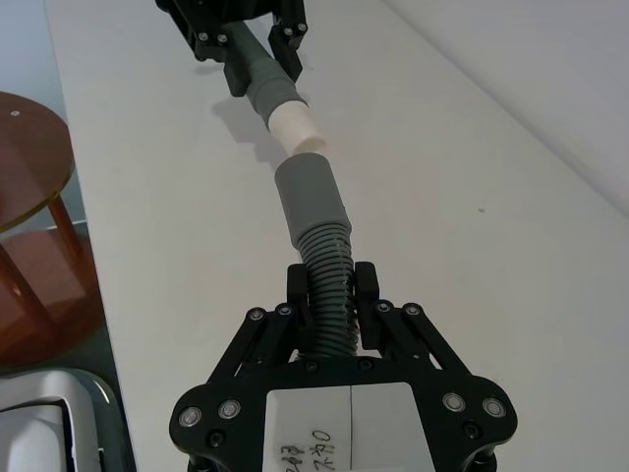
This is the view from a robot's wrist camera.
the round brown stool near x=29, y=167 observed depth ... 711 mm.
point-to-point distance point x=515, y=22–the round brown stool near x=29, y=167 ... 819 mm.
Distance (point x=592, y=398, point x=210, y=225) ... 312 mm.
